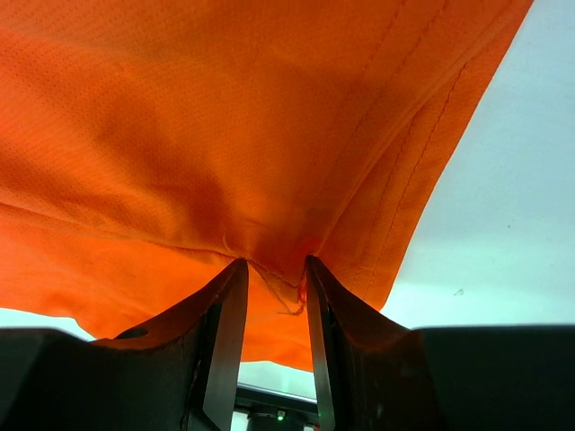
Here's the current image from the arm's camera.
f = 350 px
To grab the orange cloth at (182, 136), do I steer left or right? left
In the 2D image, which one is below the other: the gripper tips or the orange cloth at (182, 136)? the gripper tips
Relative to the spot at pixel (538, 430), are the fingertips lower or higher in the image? higher
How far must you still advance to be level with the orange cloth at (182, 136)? 1.3 cm
